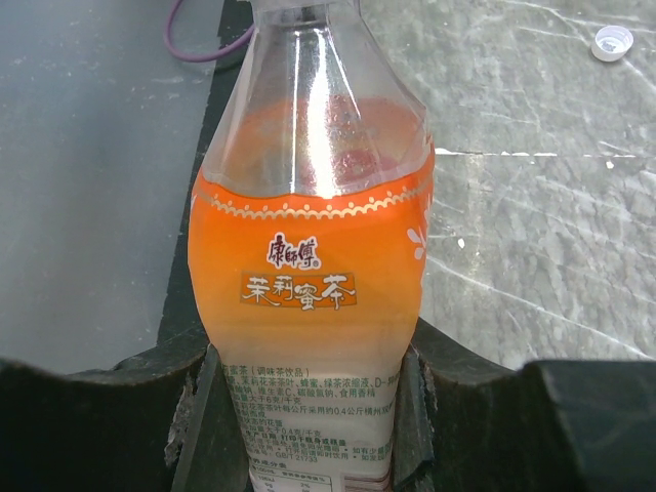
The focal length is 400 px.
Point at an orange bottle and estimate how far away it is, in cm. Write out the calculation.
Position in the image: (311, 197)
Edges: (189, 236), (424, 255)
Apparent size = √((424 − 189)² + (255 − 236)²) = 236 px
Real size ≈ 5.1 cm
Depth = focal length × real size ÷ apparent size = 400 × 5.1 ÷ 236 = 8.6 cm
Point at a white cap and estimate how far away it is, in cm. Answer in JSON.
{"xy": [613, 40], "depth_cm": 36.7}
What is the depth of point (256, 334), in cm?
8.2
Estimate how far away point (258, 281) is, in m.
0.08
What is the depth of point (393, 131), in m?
0.09
